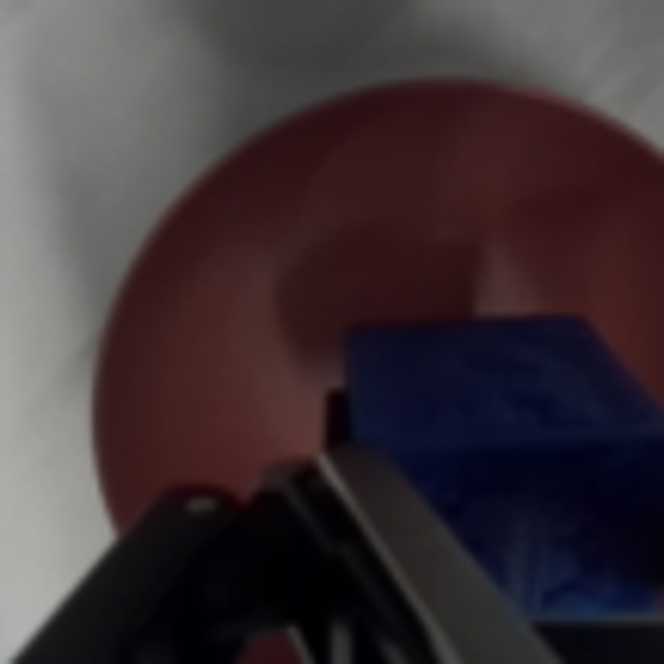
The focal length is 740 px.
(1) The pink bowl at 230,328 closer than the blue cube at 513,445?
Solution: No
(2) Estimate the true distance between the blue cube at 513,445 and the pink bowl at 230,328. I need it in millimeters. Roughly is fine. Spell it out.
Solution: One hundred twenty-six millimetres
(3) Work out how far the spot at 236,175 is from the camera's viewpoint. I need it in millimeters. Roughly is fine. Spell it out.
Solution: One hundred eighty millimetres
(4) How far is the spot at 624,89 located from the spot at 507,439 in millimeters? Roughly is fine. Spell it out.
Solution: One hundred fifty-six millimetres
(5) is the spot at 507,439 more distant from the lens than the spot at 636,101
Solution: No
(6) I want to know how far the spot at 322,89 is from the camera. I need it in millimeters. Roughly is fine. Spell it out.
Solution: Two hundred twenty-four millimetres
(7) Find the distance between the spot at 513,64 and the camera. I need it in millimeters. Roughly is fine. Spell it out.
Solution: Two hundred twenty-five millimetres
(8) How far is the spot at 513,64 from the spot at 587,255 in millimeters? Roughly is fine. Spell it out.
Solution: Sixty-two millimetres
